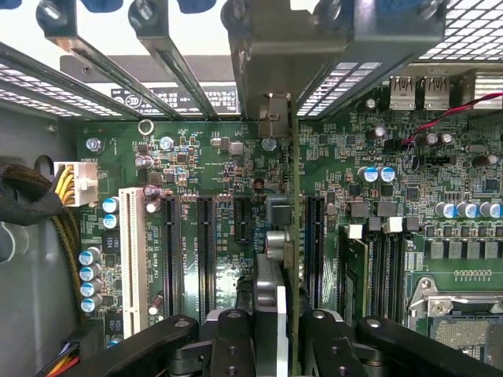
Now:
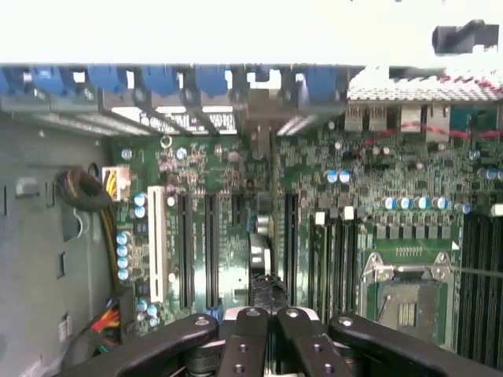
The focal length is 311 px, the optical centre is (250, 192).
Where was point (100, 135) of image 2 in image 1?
[54, 116]
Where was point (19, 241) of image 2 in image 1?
out of view
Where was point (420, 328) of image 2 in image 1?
out of view
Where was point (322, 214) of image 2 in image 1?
[359, 225]
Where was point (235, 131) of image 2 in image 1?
[238, 112]
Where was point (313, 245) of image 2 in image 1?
[344, 267]
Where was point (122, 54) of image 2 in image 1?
out of view
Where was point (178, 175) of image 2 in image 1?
[162, 172]
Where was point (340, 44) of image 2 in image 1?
out of view
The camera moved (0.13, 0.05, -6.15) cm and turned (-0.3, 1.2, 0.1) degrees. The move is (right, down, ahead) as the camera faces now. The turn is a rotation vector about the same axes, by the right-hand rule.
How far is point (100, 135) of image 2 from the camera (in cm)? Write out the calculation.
Match in image 1: (54, 116)
Lens distortion: small
With the camera's turn undone = (54, 116) rotated by (0.3, -1.2, -0.1) degrees = (44, 114)
Parallax in x = 44 − 100 = -56 px
Pixels from centre = 44 − 250 = -206 px
Depth = (focal length × move right − pixels from centre × move ahead) ÷ parallax = (311 × 0.13 − (-206) × (-6.15)) ÷ (-56) = (40.43 − 1266.9) ÷ (-56) = -1226.47 ÷ (-56) = 21.9 cm
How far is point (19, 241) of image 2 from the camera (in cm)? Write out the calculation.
Match in image 1: out of view, so can't triangulate
Depth ≈ 14.8 cm
